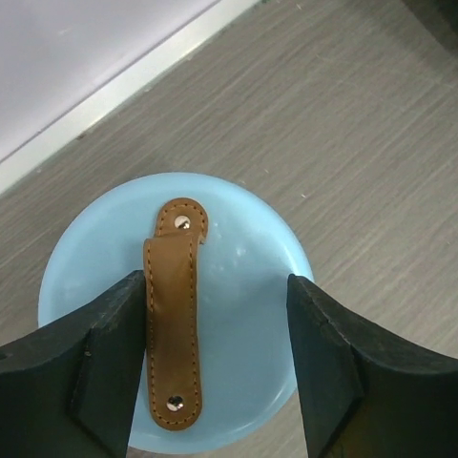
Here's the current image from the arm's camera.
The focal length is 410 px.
The lateral move that lines the hand up with the brown handle is 1.6 cm left.
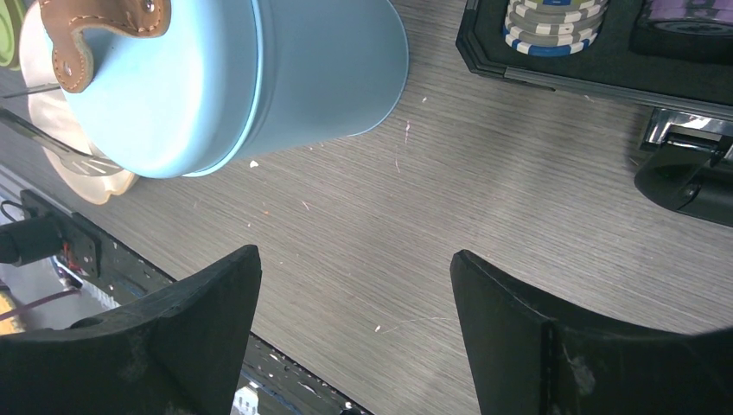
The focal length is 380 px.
The lateral move that lines the hand up with the lunch box located at (260, 78) is 3.3 cm left.
